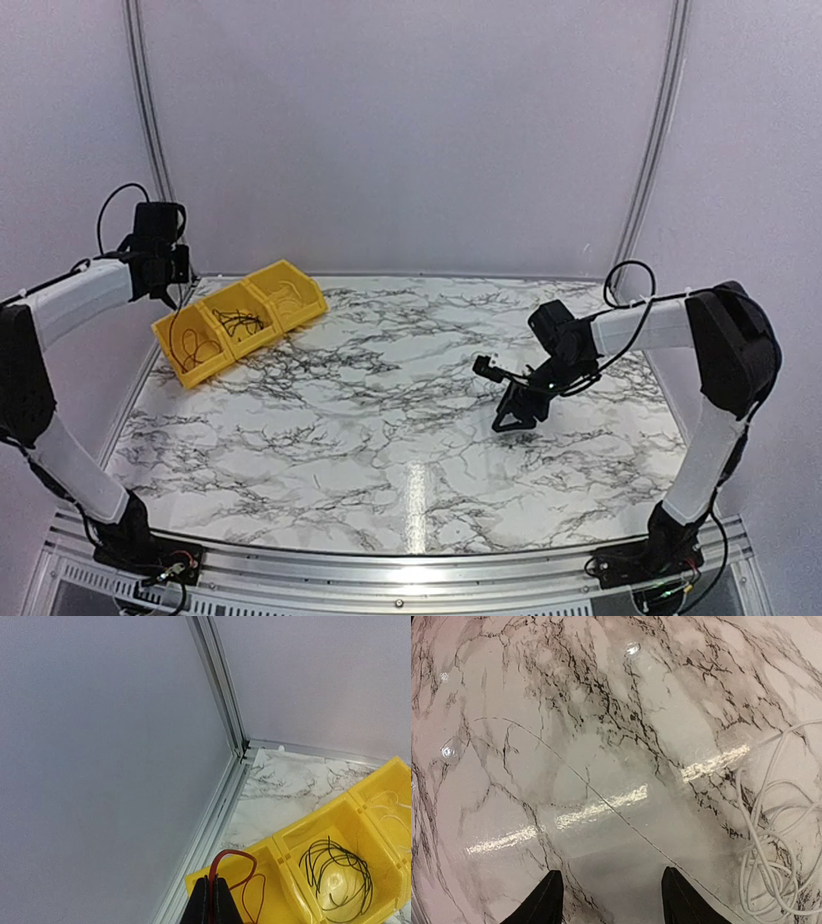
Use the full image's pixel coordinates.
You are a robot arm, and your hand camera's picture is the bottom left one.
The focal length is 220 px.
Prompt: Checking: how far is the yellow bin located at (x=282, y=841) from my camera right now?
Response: Estimated at 23.9 cm.

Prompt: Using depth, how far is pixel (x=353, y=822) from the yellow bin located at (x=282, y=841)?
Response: Approximately 10.6 cm.

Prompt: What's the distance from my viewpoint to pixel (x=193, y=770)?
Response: Around 37.5 cm.

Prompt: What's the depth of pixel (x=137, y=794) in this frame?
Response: Roughly 26.5 cm from the viewpoint.

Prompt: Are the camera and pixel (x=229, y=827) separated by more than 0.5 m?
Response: nope

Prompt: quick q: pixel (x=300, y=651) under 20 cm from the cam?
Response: nope

